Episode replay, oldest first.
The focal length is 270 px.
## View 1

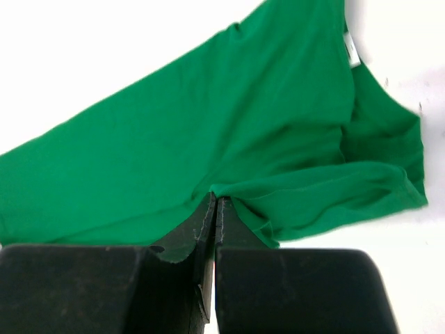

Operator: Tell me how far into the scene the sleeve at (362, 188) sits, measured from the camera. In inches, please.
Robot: 9 inches.
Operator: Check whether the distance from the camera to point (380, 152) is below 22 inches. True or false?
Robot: true
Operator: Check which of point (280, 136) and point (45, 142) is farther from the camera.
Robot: I think point (45, 142).
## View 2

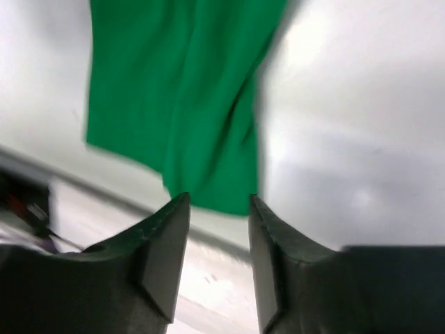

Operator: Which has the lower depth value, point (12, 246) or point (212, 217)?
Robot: Looks like point (12, 246).
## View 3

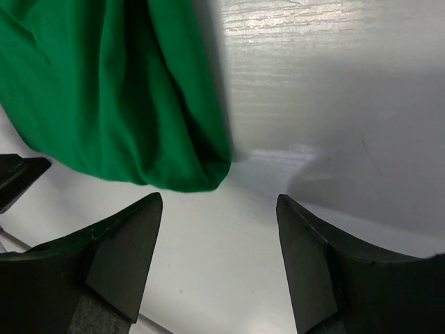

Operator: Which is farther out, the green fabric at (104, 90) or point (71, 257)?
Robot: The green fabric at (104, 90) is farther.
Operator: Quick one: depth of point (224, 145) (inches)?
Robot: About 6 inches from the camera.
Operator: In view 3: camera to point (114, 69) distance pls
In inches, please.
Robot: Roughly 5 inches.
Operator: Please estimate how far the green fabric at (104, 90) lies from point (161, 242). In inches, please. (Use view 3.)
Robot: Around 6 inches, point to point.
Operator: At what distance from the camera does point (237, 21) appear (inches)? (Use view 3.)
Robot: Approximately 5 inches.
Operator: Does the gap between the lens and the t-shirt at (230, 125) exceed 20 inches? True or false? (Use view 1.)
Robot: false
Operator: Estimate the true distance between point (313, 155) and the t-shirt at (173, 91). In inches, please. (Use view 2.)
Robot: About 5 inches, straight-line.
